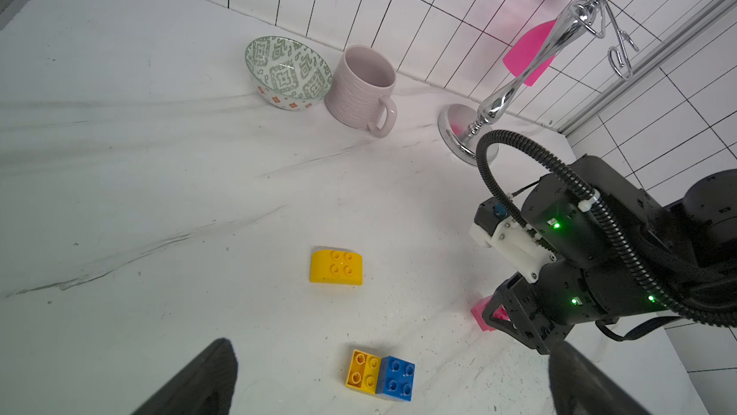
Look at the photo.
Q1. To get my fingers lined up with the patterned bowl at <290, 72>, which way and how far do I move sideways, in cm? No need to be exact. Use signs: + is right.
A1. -16

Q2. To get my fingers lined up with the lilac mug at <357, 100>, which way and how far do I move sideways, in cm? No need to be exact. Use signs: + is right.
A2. -5

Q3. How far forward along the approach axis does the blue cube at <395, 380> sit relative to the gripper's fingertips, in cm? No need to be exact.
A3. 12

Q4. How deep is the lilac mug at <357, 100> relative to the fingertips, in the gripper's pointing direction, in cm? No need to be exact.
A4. 39

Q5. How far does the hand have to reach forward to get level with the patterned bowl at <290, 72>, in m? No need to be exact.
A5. 0.41

